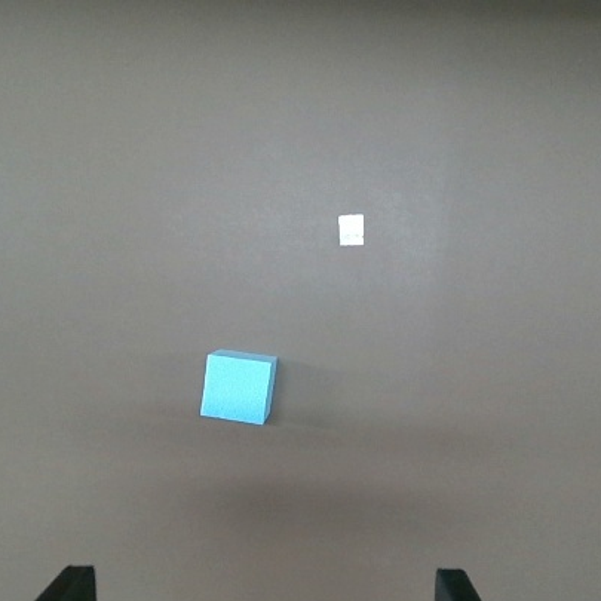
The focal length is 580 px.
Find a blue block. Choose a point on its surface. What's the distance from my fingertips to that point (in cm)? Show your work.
Where the fingertips would meet: at (268, 580), depth ≈ 16.4 cm
Blue block: at (238, 379), depth ≈ 53.7 cm
Forward = object depth - fingertip depth = 53.7 - 16.4 = 37.3 cm
Right of the fingertips ≈ -5.1 cm
Down from the fingertips ≈ -4.7 cm
Distance = √(forward² + right² + down²) = √(37.3² + (-5.1)² + (-4.7)²) = 37.9 cm
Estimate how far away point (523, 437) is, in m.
0.59
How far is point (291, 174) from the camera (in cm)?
57.1
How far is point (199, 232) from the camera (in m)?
0.58
